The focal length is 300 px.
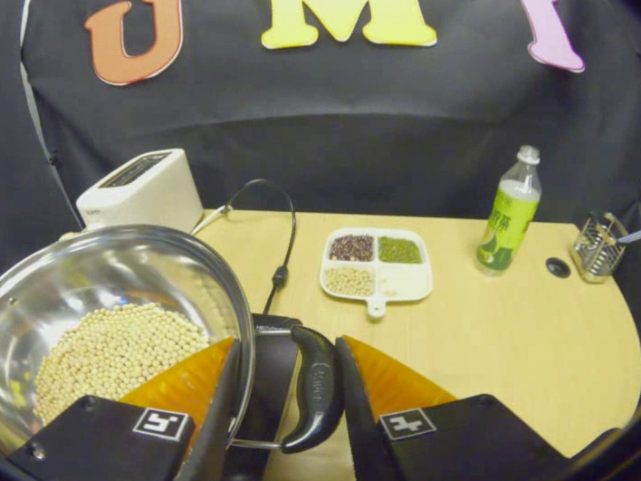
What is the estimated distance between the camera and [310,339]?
5.35 inches

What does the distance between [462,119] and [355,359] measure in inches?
22.97

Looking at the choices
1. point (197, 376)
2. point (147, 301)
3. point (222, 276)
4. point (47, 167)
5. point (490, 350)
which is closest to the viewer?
point (197, 376)

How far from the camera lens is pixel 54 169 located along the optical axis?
53.1 centimetres

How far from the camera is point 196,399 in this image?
0.267 feet

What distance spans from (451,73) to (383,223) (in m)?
0.38

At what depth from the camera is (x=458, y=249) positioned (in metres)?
0.45

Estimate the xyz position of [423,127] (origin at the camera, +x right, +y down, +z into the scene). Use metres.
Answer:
(0.217, -0.256, 0.527)

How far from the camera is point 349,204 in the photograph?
657mm

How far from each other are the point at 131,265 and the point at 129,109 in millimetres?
551

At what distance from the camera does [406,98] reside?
0.50 metres

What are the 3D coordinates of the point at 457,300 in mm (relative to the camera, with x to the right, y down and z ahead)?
(194, 95, 368)

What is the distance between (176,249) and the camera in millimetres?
199

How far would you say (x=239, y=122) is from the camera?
0.55 metres

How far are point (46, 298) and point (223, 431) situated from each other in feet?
0.80

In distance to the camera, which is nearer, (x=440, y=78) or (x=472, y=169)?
(x=440, y=78)

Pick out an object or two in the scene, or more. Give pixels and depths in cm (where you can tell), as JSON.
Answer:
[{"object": "green-labelled plastic bottle", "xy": [508, 213], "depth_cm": 32.9}, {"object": "light wooden table", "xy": [517, 349]}, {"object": "black glass induction cooktop", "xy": [268, 358]}, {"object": "wire holder", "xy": [597, 245]}]

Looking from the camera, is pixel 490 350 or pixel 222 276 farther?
pixel 490 350
